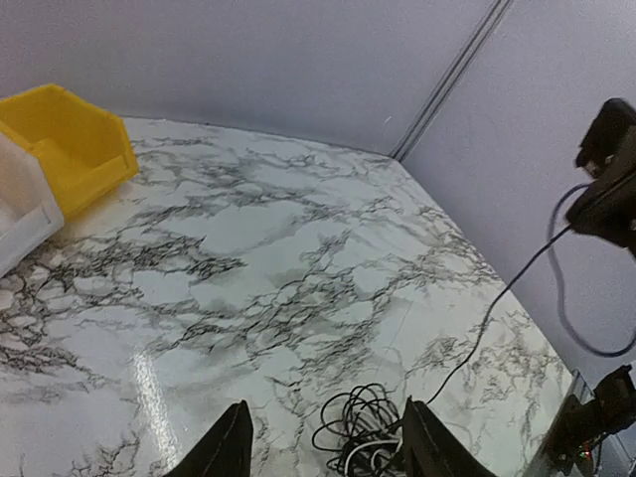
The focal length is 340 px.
**Which side of the frame, right or left, holds the yellow bin near (78, 141)?**
left

**The white bin near (32, 216) should sit in the middle of the final image. Trimming is not allowed, only adding canvas: which side, right or left?**
left

**For someone looking through this camera's viewfinder, is the yellow bin near (78, 141) on their left or right?**
left

